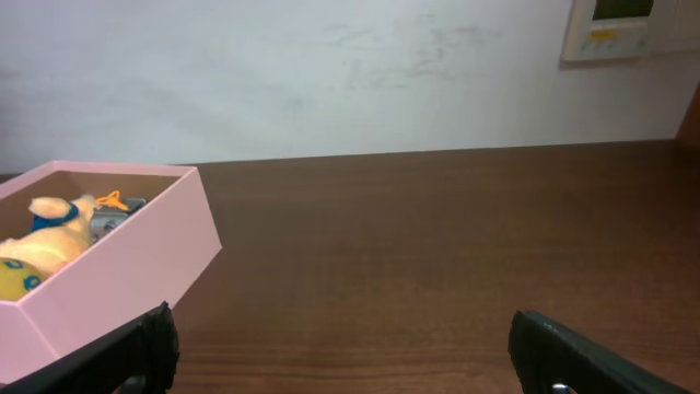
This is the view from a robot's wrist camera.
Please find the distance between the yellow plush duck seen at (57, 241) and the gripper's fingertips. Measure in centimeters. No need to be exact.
36
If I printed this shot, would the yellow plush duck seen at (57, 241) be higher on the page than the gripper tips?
yes
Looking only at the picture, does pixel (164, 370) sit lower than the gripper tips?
yes
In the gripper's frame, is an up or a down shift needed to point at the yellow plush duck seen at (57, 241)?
down
